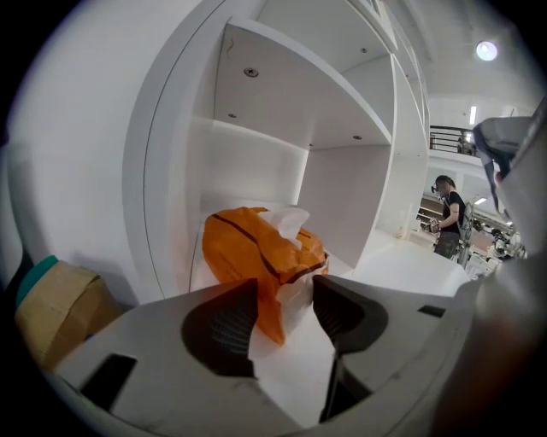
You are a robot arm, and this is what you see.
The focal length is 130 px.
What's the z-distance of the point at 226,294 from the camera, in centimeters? Estimated at 6.2 centimeters.
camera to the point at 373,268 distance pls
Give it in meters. About 0.248 meters.
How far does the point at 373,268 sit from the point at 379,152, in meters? ~0.248 meters
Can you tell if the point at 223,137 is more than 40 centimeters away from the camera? no
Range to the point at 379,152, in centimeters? Around 17.4 centimeters.
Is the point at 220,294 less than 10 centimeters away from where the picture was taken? yes
